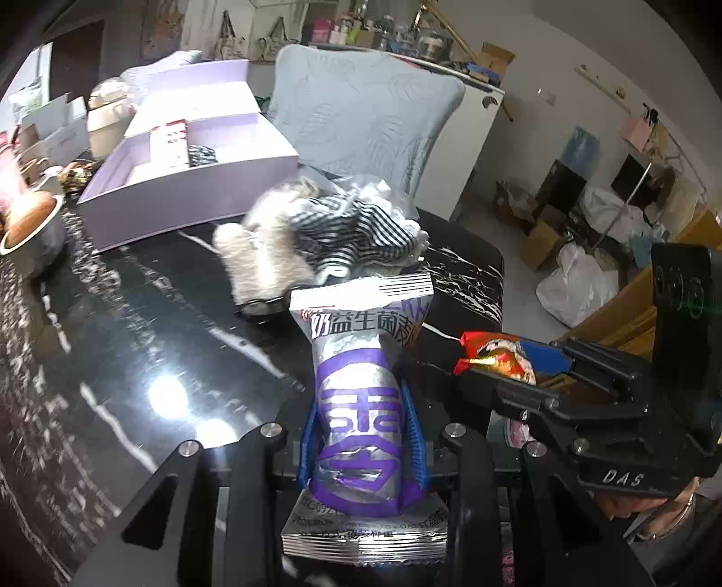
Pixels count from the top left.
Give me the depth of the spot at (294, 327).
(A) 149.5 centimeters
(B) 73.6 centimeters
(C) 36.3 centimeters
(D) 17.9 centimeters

D

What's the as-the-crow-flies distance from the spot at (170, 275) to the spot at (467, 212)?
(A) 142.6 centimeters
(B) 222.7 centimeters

B

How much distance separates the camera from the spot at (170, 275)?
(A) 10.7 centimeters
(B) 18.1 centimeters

B

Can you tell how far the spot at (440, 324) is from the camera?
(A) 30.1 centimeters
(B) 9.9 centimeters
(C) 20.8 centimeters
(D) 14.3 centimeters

C

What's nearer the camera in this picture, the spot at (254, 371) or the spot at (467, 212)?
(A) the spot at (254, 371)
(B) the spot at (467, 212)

A

